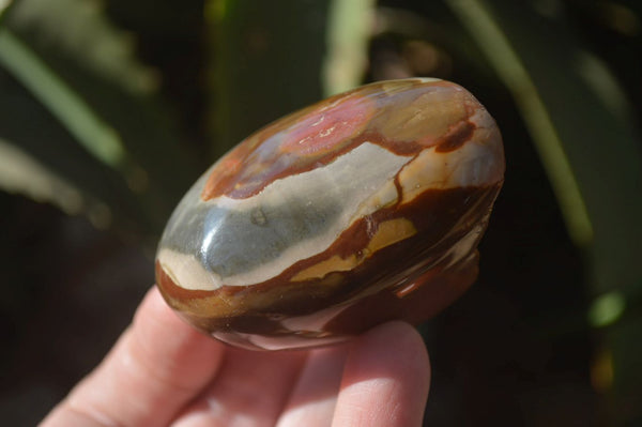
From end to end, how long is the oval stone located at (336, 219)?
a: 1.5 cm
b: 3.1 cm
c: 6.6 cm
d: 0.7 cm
c

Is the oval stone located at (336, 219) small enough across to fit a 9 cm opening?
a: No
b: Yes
b

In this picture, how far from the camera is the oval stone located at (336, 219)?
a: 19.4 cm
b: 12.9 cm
a

